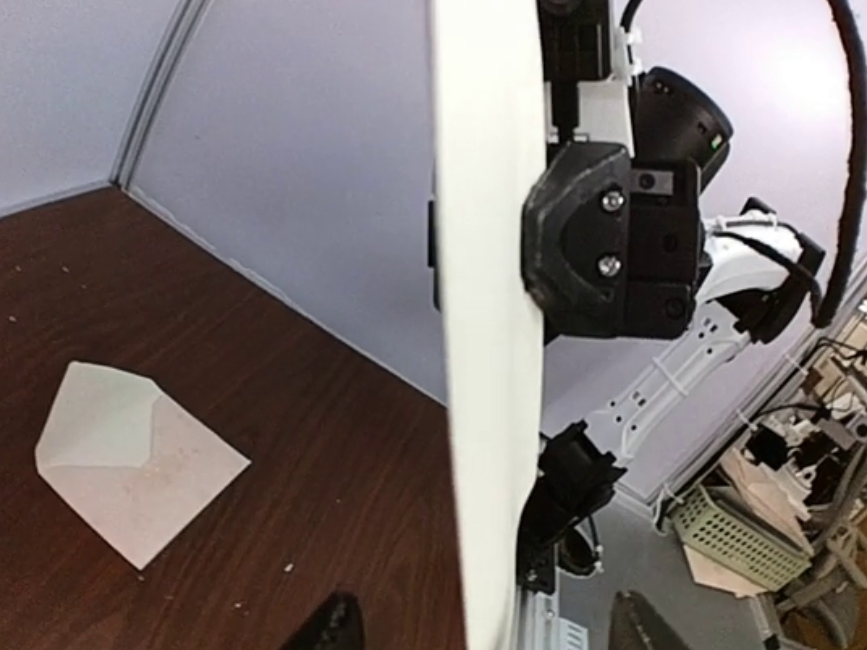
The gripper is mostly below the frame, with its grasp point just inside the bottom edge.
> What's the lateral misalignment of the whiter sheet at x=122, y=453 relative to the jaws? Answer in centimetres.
From here, 29.9cm to the left.
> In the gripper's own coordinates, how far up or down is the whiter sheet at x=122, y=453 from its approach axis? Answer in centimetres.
It's 15.7cm down in the gripper's frame.
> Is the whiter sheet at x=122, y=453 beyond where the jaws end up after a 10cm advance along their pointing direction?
yep
